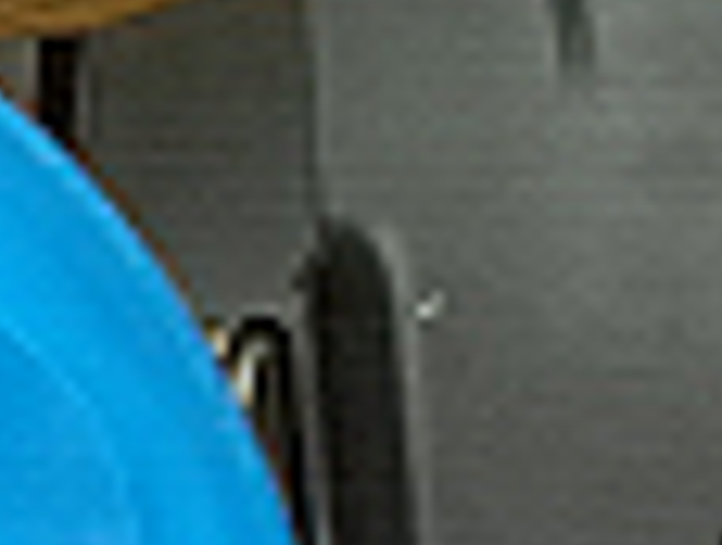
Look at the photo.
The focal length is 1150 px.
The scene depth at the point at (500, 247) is 22 in.
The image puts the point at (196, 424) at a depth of 5 in.
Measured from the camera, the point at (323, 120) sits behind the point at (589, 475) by 4 in.
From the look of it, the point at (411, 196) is 23 in from the camera.
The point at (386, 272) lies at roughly 22 in from the camera.
